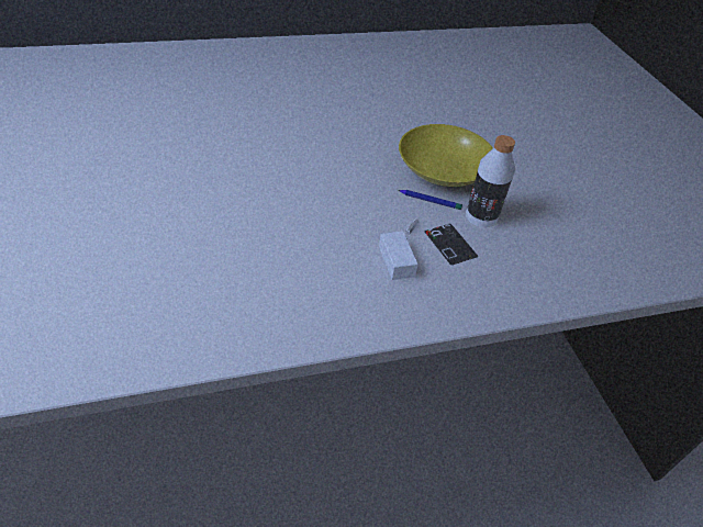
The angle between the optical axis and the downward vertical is 44 deg.
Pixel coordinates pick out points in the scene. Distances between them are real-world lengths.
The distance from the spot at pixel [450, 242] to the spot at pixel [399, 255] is 118 mm.
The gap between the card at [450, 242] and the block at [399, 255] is 51 mm.
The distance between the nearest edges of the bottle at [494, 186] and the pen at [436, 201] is 9 mm.
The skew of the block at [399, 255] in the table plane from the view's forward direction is 18 deg.
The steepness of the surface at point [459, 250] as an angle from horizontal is 0 deg.
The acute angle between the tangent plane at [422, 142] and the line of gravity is 49 deg.
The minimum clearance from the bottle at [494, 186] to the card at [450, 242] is 34 mm.
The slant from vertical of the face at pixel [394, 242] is 90 deg.
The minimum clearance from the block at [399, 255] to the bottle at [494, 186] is 139 mm.
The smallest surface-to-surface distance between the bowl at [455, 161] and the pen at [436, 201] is 24 mm.
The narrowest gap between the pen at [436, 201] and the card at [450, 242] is 40 mm.
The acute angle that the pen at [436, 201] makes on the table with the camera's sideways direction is 18 deg.
